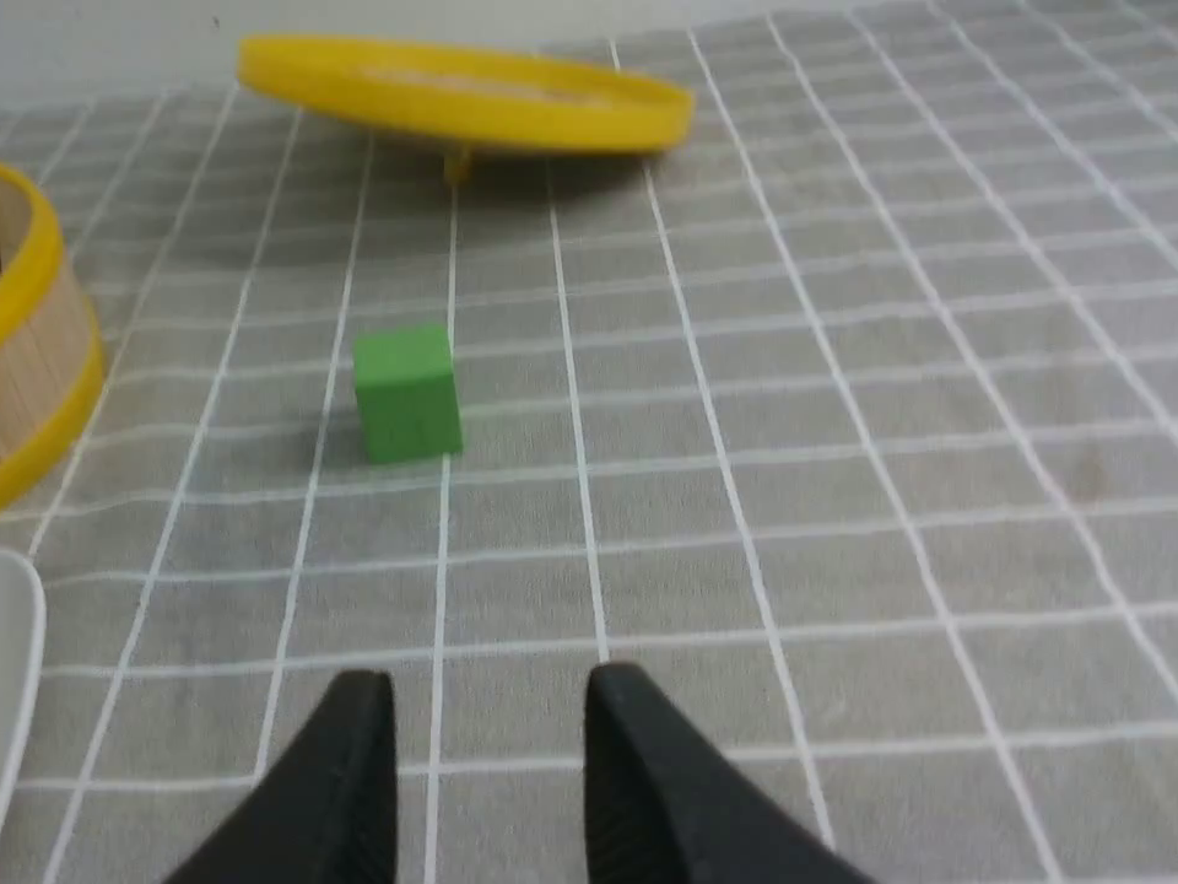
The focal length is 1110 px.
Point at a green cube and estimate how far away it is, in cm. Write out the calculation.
Location: (408, 400)
Edges: (397, 330), (414, 459)
Apparent size = sqrt((414 - 397)^2 + (459 - 330)^2) = 130 px
Real size ≈ 4.7 cm
Distance = focal length * real size / apparent size = 1110 * 4.7 / 130 = 40.1 cm
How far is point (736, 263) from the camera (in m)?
0.470
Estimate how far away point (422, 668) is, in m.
0.322
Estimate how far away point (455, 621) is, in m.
0.334
